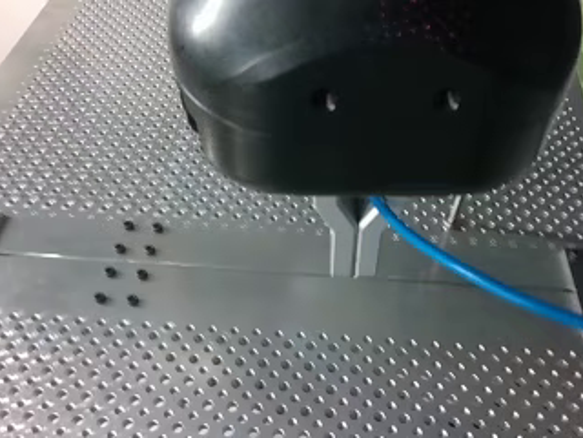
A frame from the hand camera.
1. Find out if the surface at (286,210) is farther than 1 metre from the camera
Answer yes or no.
No
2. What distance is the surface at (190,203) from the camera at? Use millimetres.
605 millimetres
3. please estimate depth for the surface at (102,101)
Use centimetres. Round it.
73 centimetres
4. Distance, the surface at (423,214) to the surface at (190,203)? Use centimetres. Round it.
25 centimetres
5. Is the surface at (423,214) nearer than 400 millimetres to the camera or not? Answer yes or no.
No
